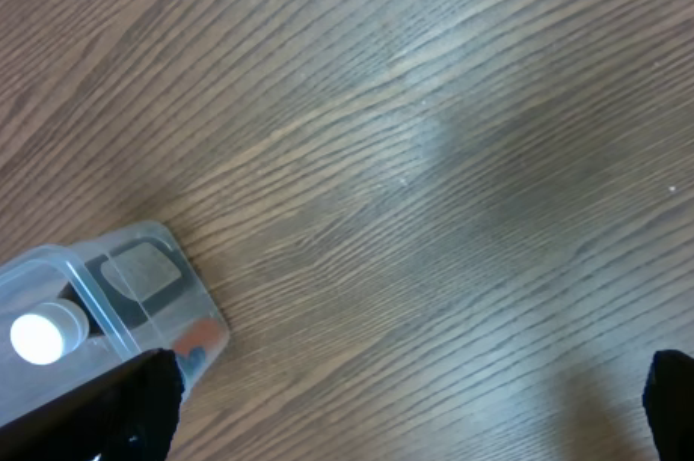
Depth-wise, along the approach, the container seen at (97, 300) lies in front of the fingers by 6 inches.
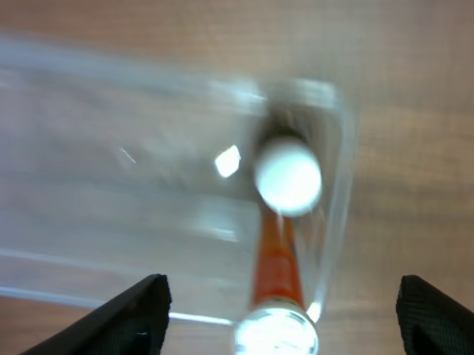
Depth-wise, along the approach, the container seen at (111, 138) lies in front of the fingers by 7 inches.
